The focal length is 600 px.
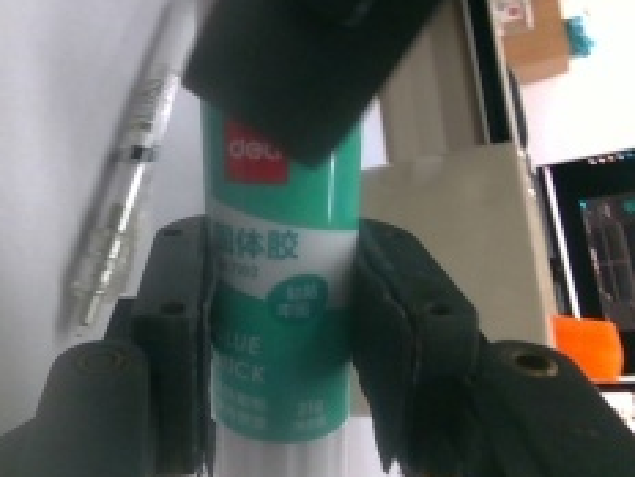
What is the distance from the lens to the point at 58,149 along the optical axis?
153mm

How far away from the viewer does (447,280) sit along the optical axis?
85 millimetres

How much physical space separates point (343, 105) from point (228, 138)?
0.027 m

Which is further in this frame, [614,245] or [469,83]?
[614,245]

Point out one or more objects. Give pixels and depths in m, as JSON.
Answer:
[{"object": "tube", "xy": [280, 313], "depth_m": 0.089}]

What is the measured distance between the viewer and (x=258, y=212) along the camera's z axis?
0.280 ft

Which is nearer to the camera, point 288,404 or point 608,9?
point 288,404

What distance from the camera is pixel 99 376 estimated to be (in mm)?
64

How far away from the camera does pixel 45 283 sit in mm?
141

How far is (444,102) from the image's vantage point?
1574mm

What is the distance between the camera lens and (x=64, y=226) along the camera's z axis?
151 mm

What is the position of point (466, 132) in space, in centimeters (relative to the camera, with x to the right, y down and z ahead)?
(36.1, -26.2, 154.0)

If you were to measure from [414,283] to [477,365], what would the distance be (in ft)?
0.044

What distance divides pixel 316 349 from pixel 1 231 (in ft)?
0.281

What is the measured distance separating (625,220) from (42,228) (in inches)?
70.15

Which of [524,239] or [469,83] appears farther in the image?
[469,83]

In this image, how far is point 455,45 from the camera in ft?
5.171

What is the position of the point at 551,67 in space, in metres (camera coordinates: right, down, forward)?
(1.182, -0.882, 3.245)
